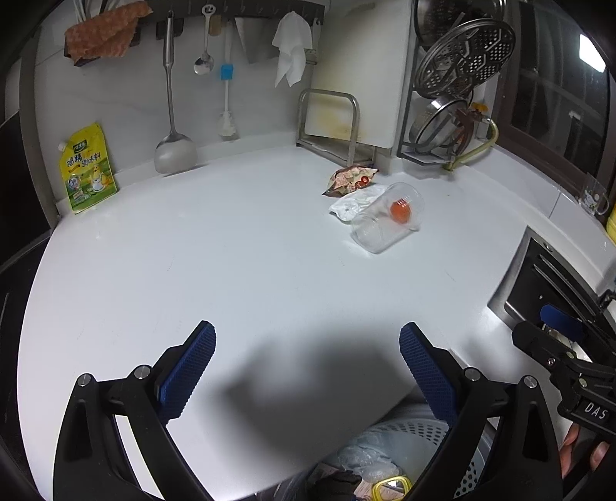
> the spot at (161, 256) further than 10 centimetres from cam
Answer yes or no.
Yes
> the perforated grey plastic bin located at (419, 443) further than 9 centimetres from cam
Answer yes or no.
Yes
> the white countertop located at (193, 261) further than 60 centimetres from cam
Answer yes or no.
No
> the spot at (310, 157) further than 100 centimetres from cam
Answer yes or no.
No
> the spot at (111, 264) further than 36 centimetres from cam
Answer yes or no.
No
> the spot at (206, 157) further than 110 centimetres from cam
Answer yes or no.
No
